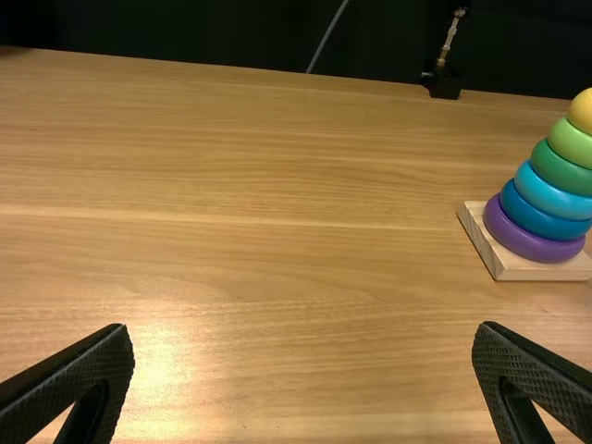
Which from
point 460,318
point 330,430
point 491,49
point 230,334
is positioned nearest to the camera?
point 330,430

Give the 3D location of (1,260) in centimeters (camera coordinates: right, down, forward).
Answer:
(-20.9, 2.8, 25.2)

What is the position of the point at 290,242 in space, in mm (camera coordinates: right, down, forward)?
(-7, 19, 296)

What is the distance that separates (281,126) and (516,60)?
54.5 centimetres

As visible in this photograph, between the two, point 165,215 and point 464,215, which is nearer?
point 165,215

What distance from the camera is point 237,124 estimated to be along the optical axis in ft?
1.415

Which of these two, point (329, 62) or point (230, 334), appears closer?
point (230, 334)

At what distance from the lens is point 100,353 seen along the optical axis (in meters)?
0.071

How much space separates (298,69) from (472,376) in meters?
0.513

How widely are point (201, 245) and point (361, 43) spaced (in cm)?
47.3

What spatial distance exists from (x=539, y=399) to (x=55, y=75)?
0.592 meters

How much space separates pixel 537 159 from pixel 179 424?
0.294 meters

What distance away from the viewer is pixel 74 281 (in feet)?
0.805

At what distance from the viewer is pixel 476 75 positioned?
70.8 centimetres

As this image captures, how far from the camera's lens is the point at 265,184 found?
1.150 ft

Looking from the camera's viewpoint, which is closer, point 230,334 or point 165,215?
point 230,334

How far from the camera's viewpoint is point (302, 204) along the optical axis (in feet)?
1.095

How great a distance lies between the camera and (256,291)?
0.841 ft

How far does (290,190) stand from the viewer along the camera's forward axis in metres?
0.349

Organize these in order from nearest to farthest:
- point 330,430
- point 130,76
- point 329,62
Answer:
point 330,430 → point 130,76 → point 329,62

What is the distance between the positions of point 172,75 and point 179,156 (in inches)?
8.35

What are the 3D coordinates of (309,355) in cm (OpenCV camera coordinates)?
(0.6, 8.4, 22.5)

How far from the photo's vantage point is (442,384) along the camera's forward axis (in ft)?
0.724
